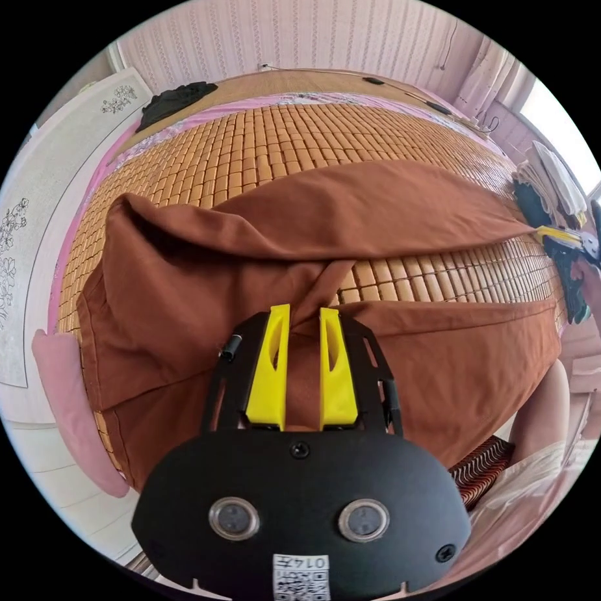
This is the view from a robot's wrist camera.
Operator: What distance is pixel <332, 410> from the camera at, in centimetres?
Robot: 6.2 centimetres.
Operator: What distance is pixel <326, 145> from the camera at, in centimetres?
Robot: 25.5 centimetres.
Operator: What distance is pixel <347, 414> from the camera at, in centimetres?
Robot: 6.0 centimetres.
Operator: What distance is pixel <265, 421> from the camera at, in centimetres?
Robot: 5.9 centimetres.
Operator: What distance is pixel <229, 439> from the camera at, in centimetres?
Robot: 4.6 centimetres.
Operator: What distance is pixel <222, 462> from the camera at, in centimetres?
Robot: 3.9 centimetres.
